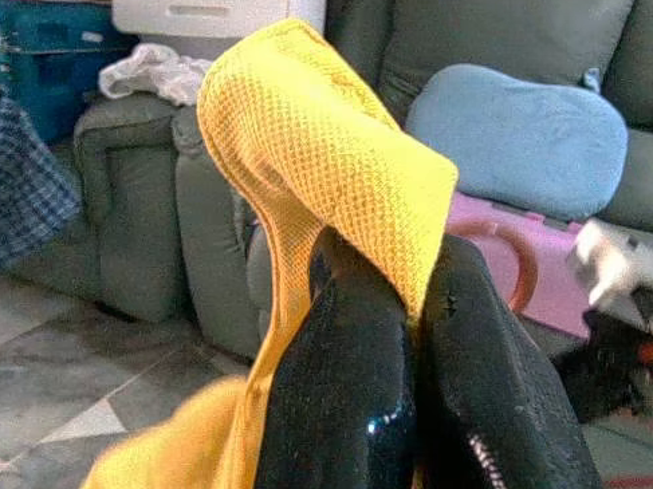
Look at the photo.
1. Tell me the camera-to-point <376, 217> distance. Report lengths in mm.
about 70 millimeters
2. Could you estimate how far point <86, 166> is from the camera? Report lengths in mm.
about 1063 millimeters
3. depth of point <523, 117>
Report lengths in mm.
about 1086 millimeters
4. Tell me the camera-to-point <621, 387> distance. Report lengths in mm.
about 273 millimeters
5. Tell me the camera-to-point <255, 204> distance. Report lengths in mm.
about 103 millimeters
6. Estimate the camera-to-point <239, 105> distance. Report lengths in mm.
about 87 millimeters
